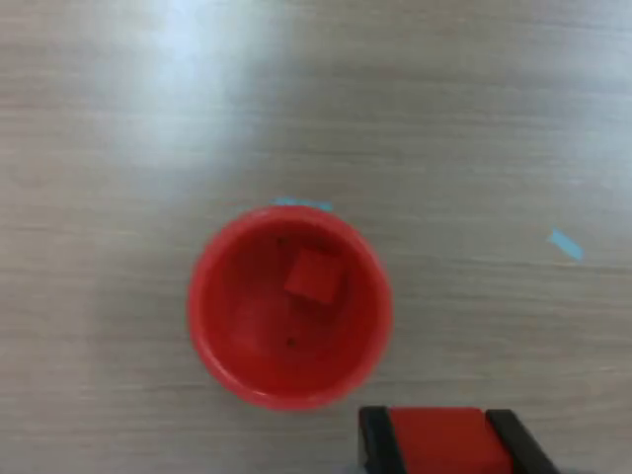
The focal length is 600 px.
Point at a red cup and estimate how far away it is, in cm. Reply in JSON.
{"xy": [290, 291], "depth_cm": 31.9}
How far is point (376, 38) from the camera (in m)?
0.35
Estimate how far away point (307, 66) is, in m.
0.35
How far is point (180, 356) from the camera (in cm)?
35.0
